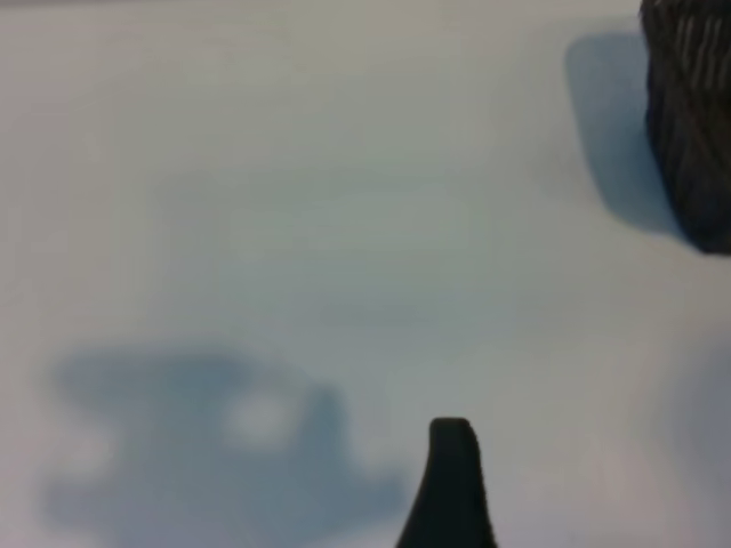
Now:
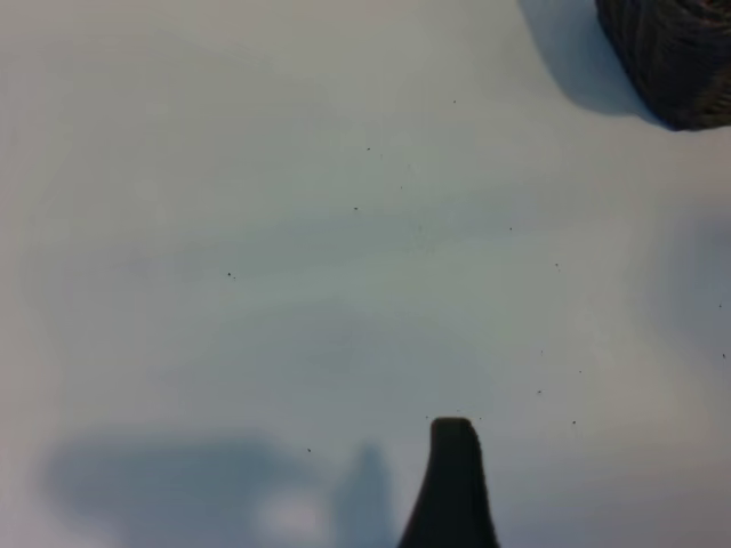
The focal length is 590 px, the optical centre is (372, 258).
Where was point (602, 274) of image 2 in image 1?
[615, 394]
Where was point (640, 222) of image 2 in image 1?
[658, 345]
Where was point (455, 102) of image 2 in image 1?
[499, 203]
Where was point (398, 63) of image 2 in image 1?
[450, 157]
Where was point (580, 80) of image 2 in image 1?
[621, 193]
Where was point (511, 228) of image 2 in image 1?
[536, 338]
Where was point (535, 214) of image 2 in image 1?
[560, 326]
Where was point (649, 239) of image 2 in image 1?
[664, 364]
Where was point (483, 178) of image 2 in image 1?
[516, 284]
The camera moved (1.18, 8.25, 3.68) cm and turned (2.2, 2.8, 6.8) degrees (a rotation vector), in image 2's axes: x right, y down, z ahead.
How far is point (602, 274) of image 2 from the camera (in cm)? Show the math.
Match in image 1: (615, 394)
Lens distortion: small
With the camera's turn undone = (615, 394) rotated by (-2.2, -2.8, -6.8) degrees = (599, 387)
Shift in y = 387 - 274 = 113 px
Pixels from centre = 387 - 258 = 129 px
Depth = (focal length * move down - pixels from centre * move ahead) / shift = (590 * 8.25 - 129 * 3.68) / 113 = (4867.5 - 474.72) / 113 = 4392.78 / 113 = 38.9 cm
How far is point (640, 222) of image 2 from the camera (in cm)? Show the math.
Match in image 1: (658, 345)
Lens distortion: small
With the camera's turn undone = (658, 345) rotated by (-2.2, -2.8, -6.8) degrees = (634, 334)
Shift in y = 334 - 222 = 112 px
Pixels from centre = 334 - 258 = 76 px
Depth = (focal length * move down - pixels from centre * move ahead) / shift = (590 * 8.25 - 76 * 3.68) / 112 = (4867.5 - 279.68) / 112 = 4587.82 / 112 = 41.0 cm
